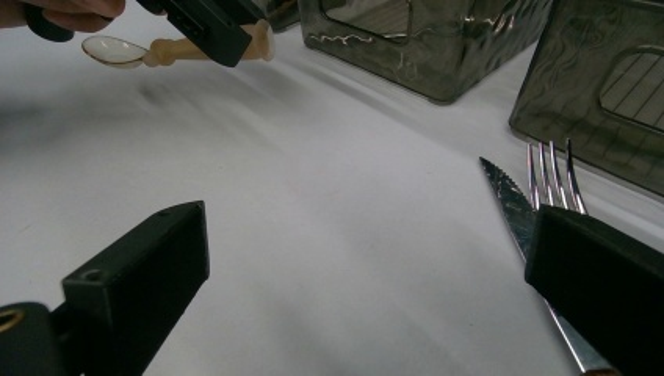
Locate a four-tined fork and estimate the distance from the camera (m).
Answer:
[553,177], 0.173 m

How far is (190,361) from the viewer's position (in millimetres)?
129

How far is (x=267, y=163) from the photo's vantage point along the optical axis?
200 millimetres

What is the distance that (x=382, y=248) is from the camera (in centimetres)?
15.5

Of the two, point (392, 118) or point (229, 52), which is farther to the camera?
point (392, 118)

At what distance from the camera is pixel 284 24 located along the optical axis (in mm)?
320

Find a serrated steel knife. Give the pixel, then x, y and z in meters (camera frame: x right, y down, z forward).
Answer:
(509, 206), at (0.085, 0.009, 0.162)

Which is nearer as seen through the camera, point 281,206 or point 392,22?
point 281,206

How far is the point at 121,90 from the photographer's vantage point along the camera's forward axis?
277 millimetres

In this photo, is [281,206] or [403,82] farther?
[403,82]

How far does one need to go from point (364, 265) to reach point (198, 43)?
140 millimetres

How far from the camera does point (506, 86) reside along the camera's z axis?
0.23 metres

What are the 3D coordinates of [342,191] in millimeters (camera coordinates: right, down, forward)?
(5, 2, 180)

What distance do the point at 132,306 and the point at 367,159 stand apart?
15.0 cm

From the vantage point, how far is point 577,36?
0.15m

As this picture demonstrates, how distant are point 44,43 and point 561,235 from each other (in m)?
0.48

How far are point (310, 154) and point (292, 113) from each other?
0.148 ft

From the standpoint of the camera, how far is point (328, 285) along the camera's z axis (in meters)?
0.14

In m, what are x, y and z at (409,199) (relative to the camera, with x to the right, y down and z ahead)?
(0.039, 0.006, 0.172)
